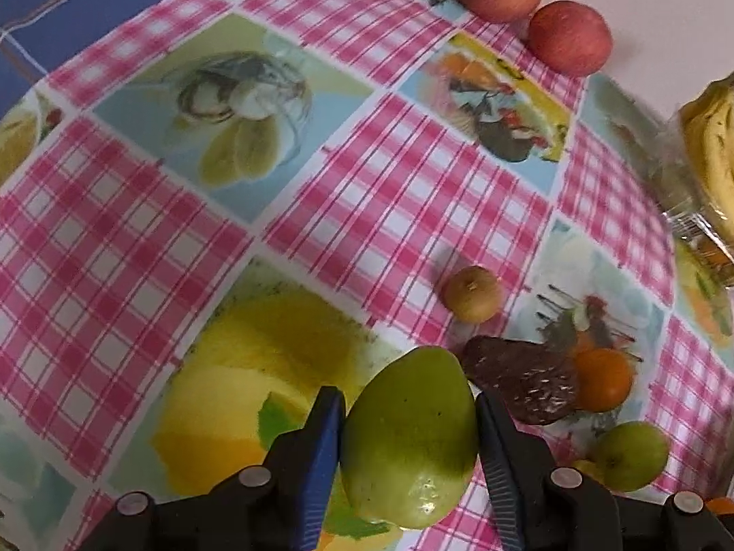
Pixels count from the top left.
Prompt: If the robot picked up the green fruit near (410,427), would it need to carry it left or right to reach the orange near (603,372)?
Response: Right.

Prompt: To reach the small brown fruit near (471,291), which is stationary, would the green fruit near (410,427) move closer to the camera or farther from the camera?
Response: Farther.

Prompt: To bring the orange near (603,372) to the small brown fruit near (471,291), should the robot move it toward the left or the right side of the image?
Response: Left.

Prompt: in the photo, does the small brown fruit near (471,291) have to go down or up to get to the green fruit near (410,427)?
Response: Down.

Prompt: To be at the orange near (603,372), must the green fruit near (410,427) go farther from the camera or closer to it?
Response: Farther.

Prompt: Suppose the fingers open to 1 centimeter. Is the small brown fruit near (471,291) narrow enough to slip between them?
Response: No.

